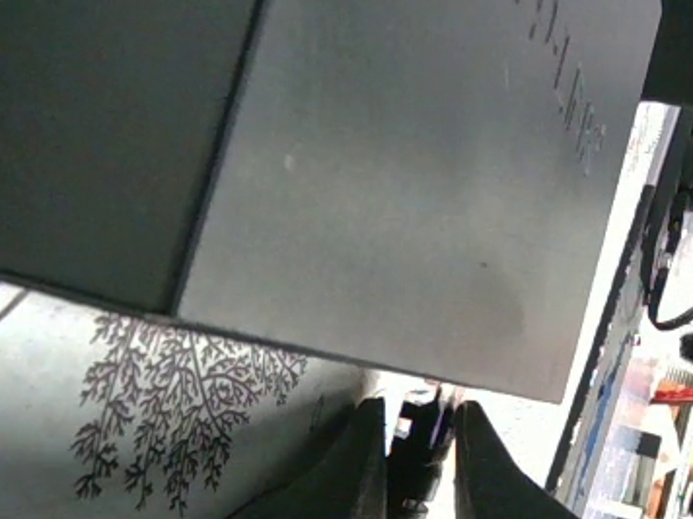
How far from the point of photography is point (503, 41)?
0.322 ft

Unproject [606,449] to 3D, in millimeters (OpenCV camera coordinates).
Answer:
(179, 131, 556)

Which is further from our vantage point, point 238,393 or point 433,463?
point 433,463

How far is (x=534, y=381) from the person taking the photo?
15.6 centimetres

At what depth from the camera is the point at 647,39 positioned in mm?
193

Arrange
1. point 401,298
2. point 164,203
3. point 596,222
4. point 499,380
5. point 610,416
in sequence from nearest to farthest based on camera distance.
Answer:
point 164,203 < point 401,298 < point 499,380 < point 596,222 < point 610,416

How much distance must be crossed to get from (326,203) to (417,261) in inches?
0.90

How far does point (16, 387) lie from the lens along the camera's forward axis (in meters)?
0.075

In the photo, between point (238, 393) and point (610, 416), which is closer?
point (238, 393)

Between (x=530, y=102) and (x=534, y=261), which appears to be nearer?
(x=530, y=102)

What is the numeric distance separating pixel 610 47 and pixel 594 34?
1.5cm

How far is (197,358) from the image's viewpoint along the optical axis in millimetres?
99

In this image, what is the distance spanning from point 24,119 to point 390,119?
30 millimetres

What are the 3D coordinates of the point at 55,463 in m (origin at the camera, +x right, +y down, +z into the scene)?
(-0.027, 0.019, 0.081)

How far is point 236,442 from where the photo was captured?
0.363 ft

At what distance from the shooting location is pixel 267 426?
0.387 ft

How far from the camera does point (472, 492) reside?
0.317 ft

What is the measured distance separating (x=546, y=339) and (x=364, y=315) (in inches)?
3.45

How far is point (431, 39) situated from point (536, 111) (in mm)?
43

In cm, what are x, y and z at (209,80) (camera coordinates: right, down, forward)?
(-0.8, -1.1, 5.4)

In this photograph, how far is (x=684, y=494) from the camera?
151.31 inches

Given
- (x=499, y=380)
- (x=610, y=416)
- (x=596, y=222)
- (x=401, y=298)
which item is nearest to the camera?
(x=401, y=298)

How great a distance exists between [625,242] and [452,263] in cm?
36.2
